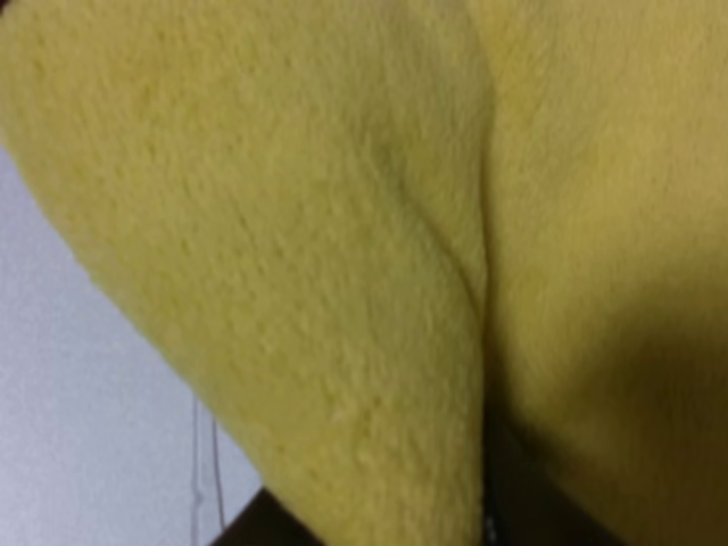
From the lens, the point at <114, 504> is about 0.128 m away.
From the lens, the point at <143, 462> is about 0.130 m away.
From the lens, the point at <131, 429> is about 0.131 m away.
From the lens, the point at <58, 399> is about 0.130 m away.
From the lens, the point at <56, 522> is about 0.126 m away.
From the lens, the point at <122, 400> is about 0.132 m away.
